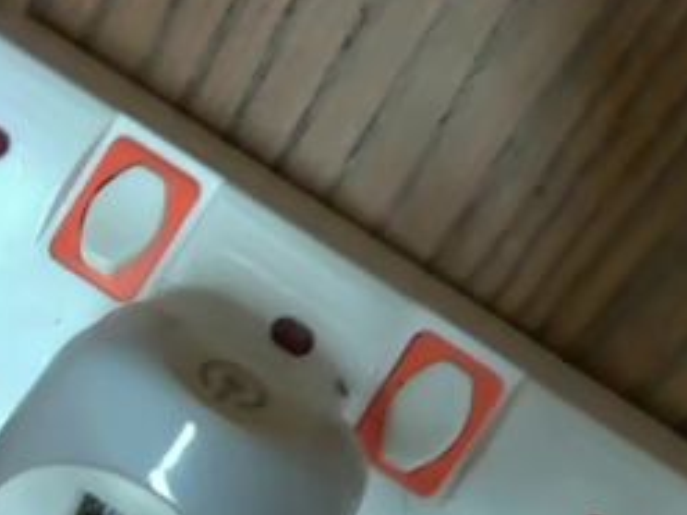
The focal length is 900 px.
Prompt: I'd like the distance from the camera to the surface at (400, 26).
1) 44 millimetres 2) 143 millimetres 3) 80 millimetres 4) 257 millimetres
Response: 2

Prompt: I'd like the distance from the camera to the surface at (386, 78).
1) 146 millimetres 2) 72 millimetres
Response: 1

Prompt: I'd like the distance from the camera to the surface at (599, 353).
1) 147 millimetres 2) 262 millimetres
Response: 1

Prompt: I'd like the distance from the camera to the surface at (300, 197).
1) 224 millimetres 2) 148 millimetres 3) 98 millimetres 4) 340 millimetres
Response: 2

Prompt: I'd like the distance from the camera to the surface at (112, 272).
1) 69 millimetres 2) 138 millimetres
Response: 2

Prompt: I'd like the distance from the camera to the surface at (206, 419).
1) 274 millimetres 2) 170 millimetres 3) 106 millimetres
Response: 3

